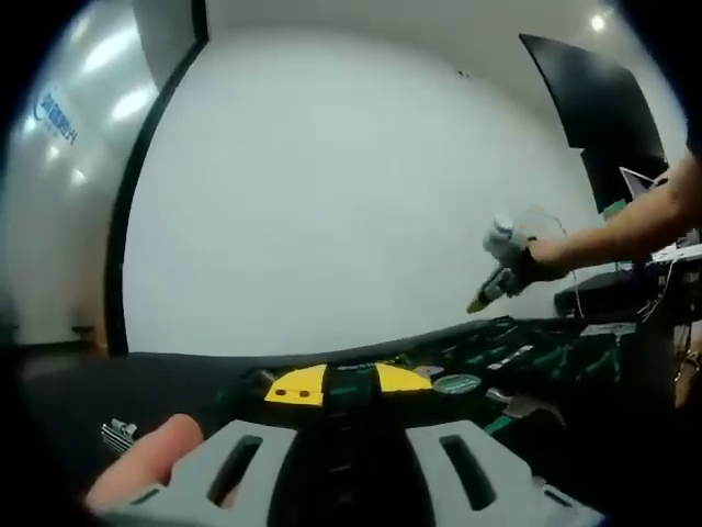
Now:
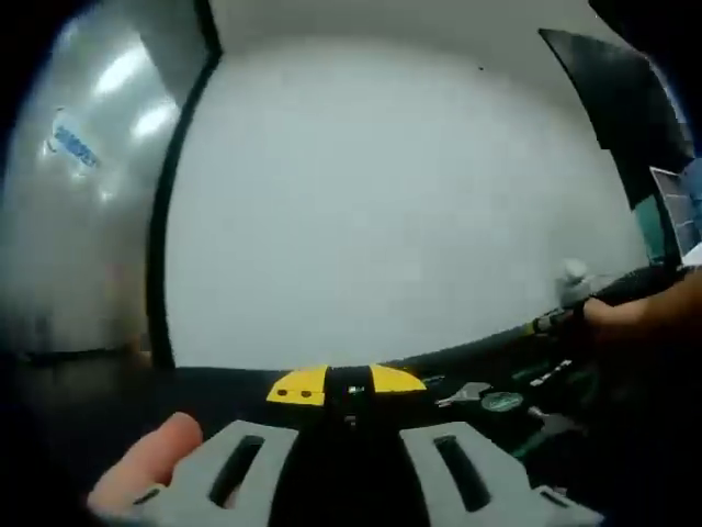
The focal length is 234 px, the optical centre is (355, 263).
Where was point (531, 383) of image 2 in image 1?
[489, 367]
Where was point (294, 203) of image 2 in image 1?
[254, 189]
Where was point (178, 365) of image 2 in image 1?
[131, 350]
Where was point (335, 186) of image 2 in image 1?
[296, 174]
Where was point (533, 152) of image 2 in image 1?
[500, 155]
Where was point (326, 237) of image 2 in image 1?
[283, 224]
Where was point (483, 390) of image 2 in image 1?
[434, 373]
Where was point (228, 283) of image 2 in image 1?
[185, 267]
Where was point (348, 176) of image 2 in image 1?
[310, 165]
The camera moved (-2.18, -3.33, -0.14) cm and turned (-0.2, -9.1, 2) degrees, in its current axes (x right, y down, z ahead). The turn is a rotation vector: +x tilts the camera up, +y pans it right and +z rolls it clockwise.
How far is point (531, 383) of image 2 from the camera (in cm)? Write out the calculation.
Same point in image 1: (489, 367)
Lens distortion: too large to triangulate
Depth ≈ 20.9 cm
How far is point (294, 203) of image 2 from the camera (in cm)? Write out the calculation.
Same point in image 1: (254, 189)
Lens distortion: too large to triangulate
Depth ≈ 65.1 cm
